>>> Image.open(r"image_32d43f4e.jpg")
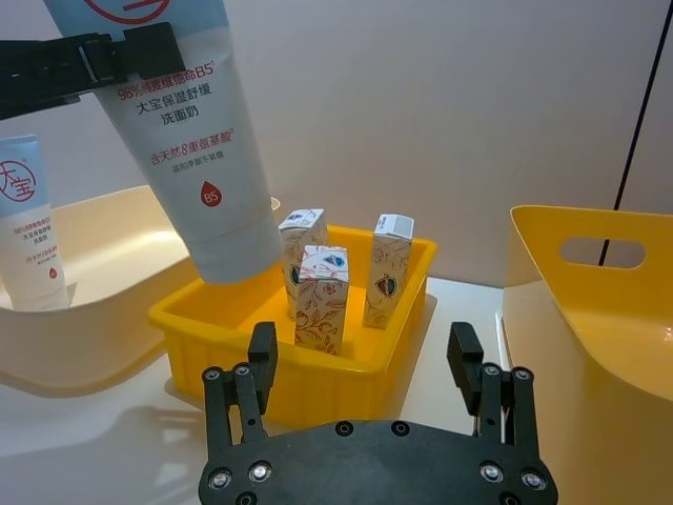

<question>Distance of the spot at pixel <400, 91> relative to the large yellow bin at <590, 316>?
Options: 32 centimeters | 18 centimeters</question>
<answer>32 centimeters</answer>
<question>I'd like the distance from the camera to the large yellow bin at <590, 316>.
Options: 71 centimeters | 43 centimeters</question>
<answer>43 centimeters</answer>
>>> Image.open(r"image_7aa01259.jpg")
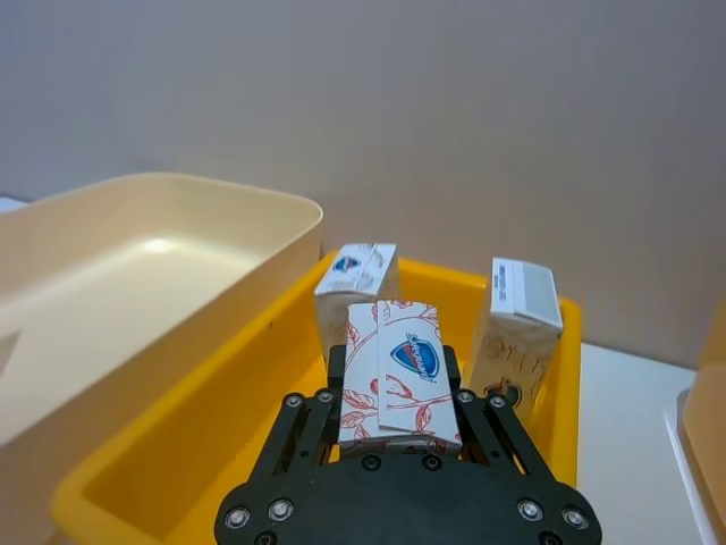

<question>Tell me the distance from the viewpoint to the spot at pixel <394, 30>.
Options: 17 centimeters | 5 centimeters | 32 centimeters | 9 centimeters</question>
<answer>32 centimeters</answer>
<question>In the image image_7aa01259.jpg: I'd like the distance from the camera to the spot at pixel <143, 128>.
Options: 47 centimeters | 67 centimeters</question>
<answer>47 centimeters</answer>
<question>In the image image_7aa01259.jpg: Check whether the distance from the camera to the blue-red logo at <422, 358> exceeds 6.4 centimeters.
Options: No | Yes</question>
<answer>Yes</answer>
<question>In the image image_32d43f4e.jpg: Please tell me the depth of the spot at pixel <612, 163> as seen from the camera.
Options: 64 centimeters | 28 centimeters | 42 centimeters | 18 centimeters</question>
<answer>42 centimeters</answer>
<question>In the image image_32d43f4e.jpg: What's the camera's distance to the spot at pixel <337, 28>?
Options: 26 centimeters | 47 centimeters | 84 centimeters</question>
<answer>47 centimeters</answer>
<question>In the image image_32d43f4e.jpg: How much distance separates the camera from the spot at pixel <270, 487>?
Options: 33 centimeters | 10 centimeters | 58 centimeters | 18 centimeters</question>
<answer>10 centimeters</answer>
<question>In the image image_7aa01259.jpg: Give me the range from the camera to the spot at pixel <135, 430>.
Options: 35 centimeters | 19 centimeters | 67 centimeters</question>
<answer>19 centimeters</answer>
